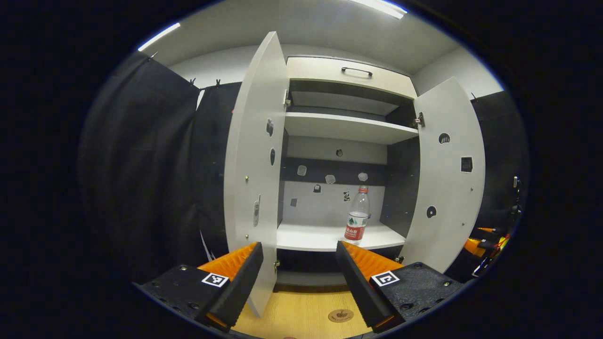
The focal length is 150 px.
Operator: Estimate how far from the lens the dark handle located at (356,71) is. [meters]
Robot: 0.409
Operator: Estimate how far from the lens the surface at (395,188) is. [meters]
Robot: 0.583
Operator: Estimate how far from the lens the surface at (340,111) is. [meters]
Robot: 0.675
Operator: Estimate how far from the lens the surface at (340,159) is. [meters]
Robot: 0.694
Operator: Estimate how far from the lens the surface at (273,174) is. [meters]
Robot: 0.362
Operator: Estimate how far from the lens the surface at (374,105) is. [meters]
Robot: 0.553
